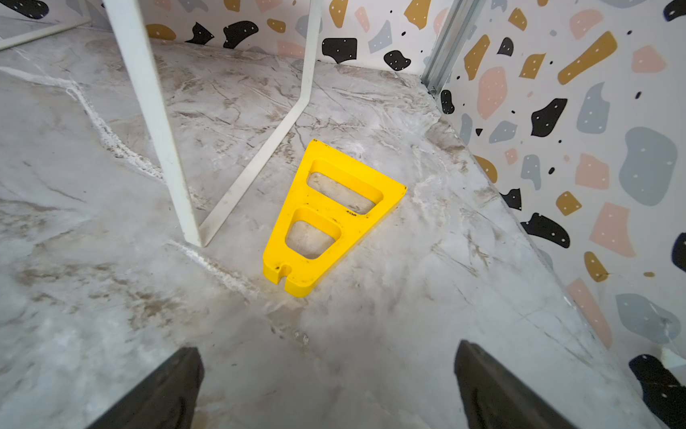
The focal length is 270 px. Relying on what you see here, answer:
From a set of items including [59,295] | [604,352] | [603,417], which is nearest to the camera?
[59,295]

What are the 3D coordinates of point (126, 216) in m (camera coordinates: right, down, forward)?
(-0.145, 0.001, 0.173)

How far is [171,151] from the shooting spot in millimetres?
116

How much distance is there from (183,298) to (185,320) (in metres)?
0.012

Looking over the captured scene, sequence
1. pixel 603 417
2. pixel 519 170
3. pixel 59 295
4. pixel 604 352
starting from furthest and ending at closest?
pixel 519 170
pixel 604 352
pixel 603 417
pixel 59 295

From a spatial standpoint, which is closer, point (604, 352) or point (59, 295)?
point (59, 295)

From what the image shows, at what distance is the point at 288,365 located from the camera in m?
0.148

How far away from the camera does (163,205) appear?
18.5 centimetres

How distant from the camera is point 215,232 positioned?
0.595ft

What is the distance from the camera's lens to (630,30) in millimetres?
242

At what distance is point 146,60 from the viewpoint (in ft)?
0.291

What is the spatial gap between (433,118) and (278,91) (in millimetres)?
197

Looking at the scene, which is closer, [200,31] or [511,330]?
[511,330]

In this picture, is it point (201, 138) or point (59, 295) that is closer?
point (59, 295)

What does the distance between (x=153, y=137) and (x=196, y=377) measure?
91mm

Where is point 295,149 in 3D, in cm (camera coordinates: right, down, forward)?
(-4.6, -5.8, 25.4)

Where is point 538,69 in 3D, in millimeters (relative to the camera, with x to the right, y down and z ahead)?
(225, -157, 318)

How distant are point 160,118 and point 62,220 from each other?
0.408 feet

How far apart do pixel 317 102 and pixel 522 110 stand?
0.818 feet

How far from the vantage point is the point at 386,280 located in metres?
0.193

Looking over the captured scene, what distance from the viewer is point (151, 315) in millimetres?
145

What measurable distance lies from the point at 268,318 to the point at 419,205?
6.17 inches

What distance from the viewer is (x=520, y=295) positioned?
0.701ft
